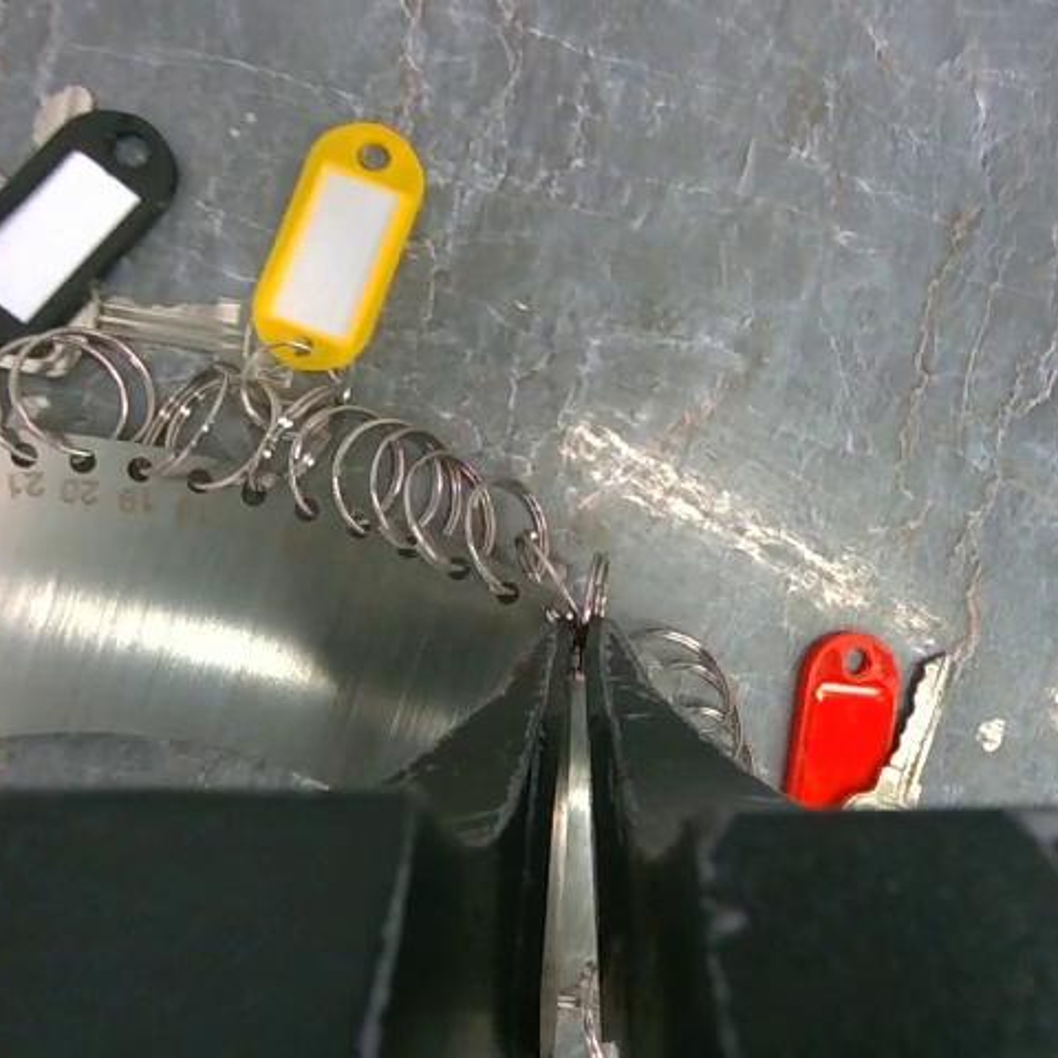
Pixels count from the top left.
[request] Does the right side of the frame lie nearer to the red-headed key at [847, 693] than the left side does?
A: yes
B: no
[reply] A
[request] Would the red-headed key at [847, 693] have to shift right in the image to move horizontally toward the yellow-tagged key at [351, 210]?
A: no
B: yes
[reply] A
